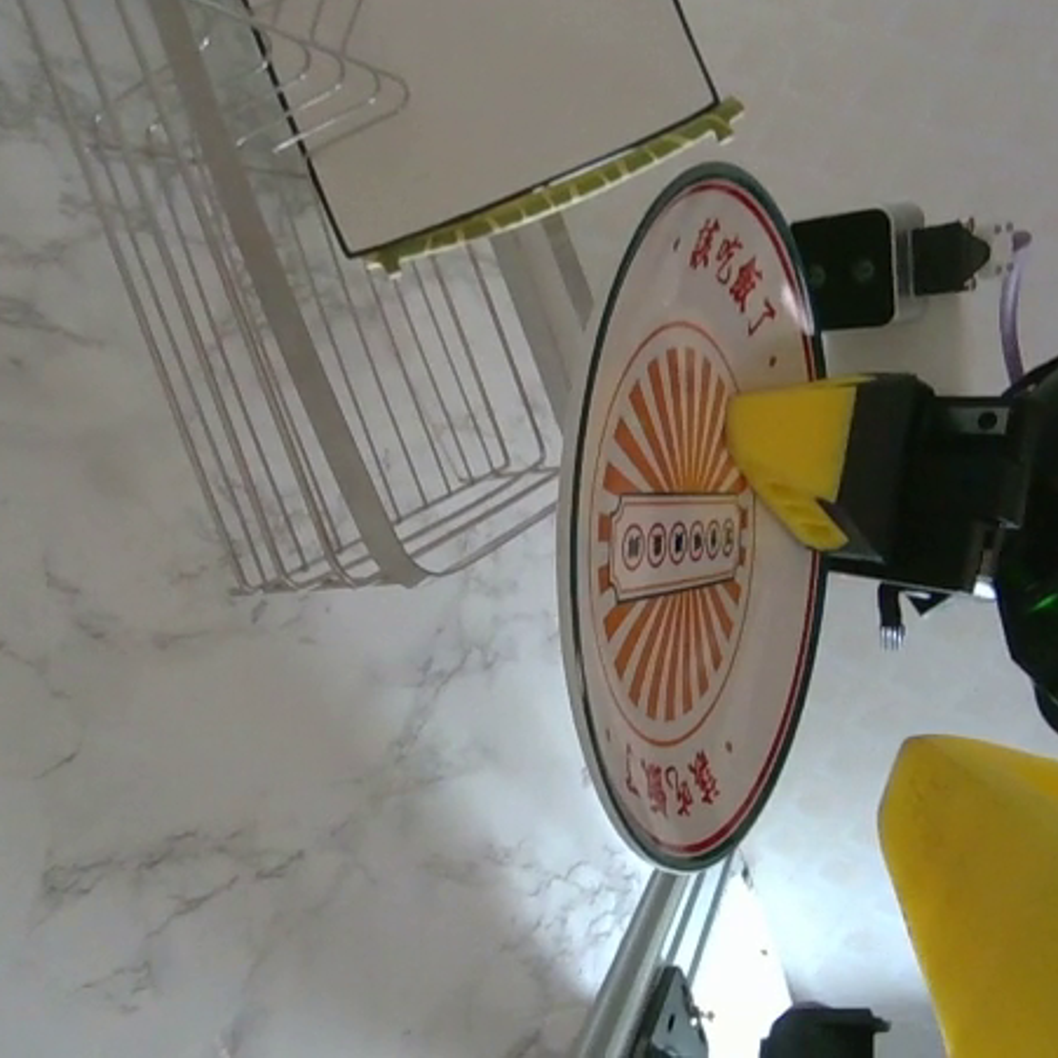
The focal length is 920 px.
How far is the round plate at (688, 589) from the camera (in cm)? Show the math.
Actual size ≈ 17.0 cm
Edge pixels: (690, 170), (690, 869)
Apparent size = 869 - 170 = 699 px
Distance from the camera = focal length * actual size / apparent size = 920 * 17.0 / 699 = 22.4 cm
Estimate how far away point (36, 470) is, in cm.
33.9
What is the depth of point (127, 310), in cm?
40.1
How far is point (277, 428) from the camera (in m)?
0.446
